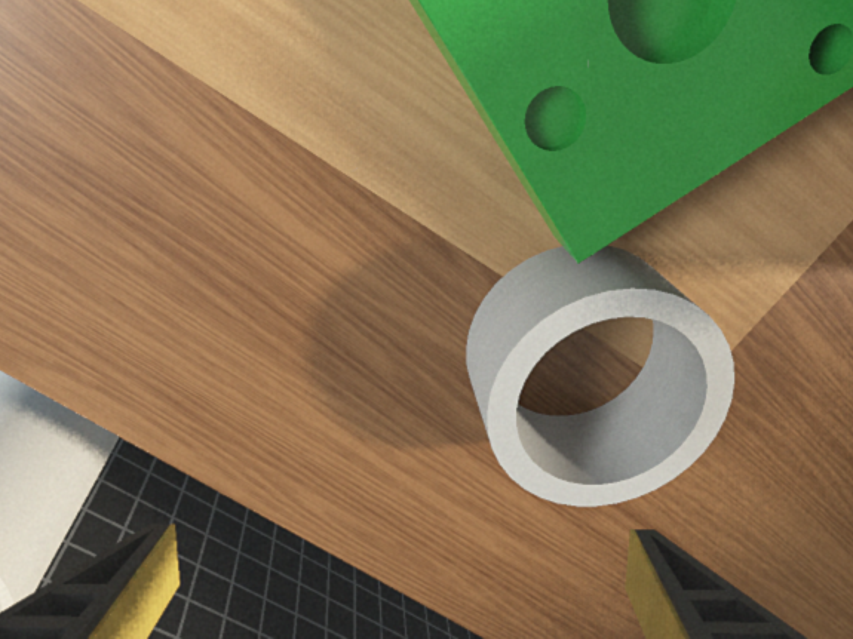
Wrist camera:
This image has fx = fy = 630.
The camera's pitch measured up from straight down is 27 degrees.
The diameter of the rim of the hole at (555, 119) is 21 millimetres.
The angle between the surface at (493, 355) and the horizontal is 90 degrees.
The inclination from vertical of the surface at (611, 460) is 0 degrees.
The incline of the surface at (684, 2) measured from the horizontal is 0 degrees.
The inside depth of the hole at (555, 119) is 6 millimetres.
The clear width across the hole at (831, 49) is 17 millimetres.
